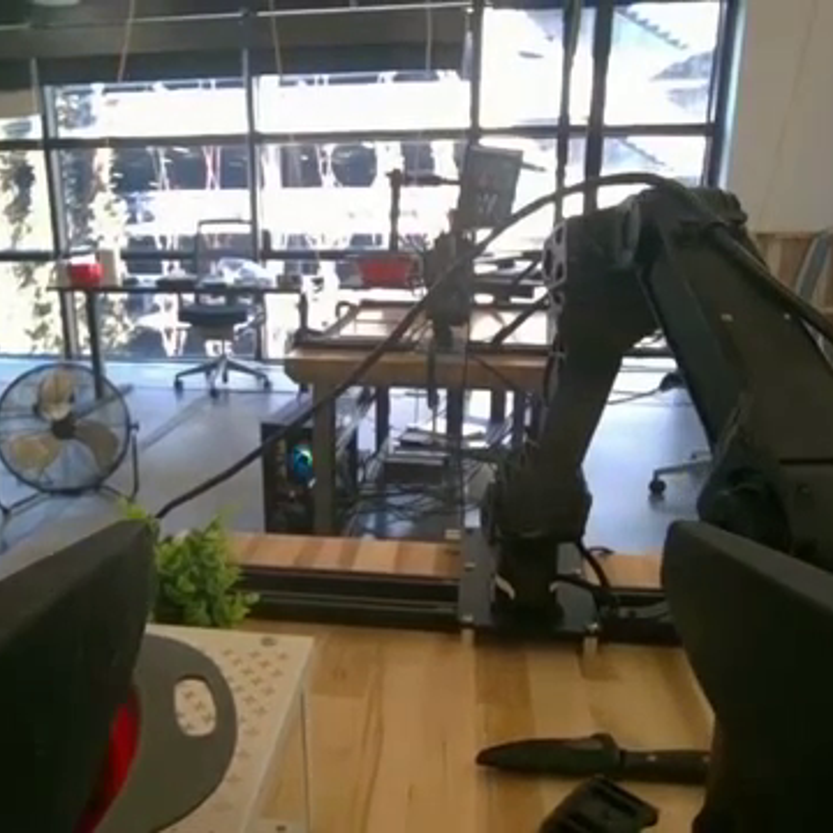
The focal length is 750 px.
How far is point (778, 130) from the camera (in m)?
3.835
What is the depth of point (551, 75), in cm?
407.0
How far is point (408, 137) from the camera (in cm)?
429.0
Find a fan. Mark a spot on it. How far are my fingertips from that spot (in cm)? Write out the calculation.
Where the fingertips would meet: pixel (423, 554), depth ≈ 11.0 cm
Fan: pixel (63, 426), depth ≈ 313.1 cm
Ahead = object depth - fingertip depth = 313.1 - 11.0 = 302.1 cm
Right of the fingertips ≈ -122.7 cm
Down from the fingertips ≈ -0.5 cm
Straight-line distance = √(ahead² + right² + down²) = √(302.1² + (-122.7)² + (-0.5)²) = 326.1 cm
